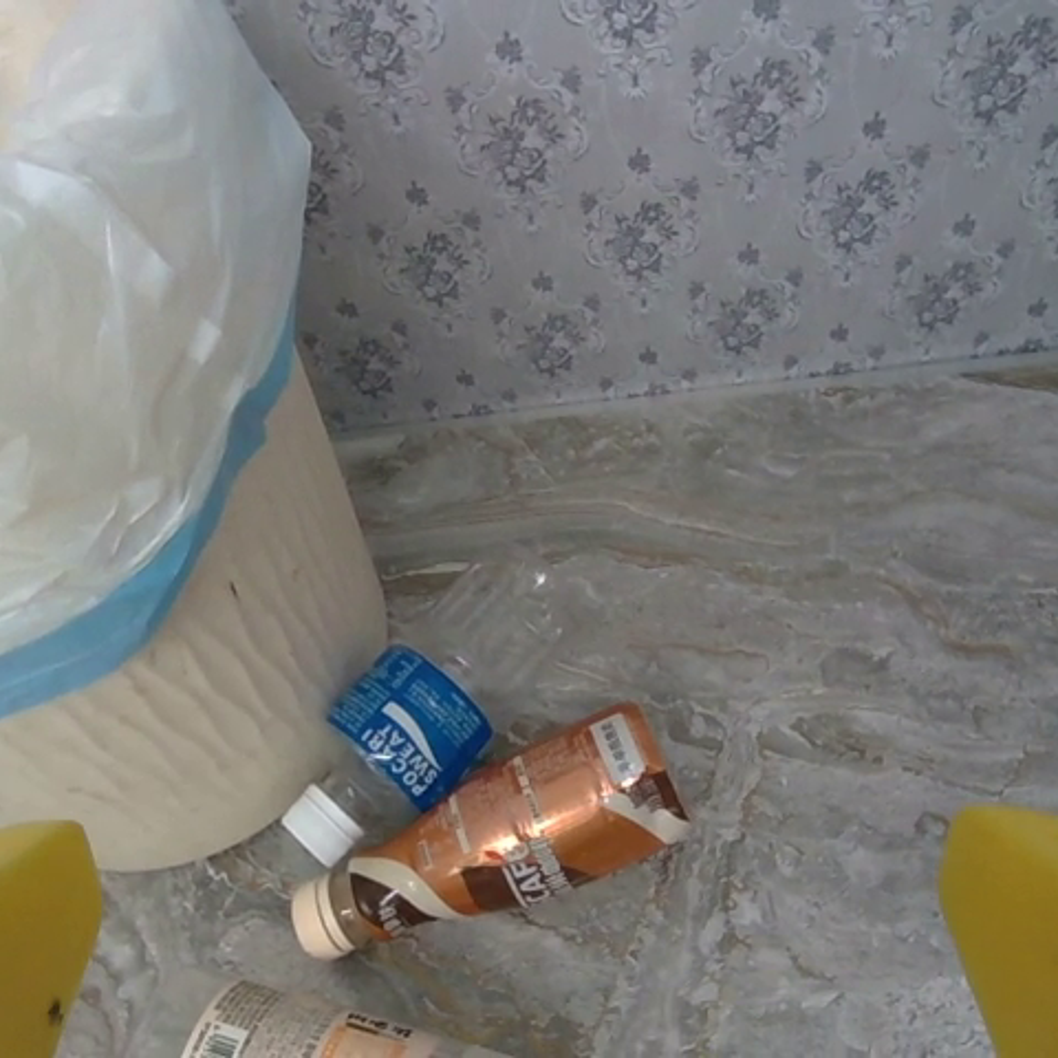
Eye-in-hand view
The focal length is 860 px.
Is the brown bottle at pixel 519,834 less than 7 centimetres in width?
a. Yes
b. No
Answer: a.
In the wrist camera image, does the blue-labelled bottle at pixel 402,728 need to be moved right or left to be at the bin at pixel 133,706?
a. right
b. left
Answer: b.
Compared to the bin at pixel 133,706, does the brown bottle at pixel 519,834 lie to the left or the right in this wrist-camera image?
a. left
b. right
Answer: b.
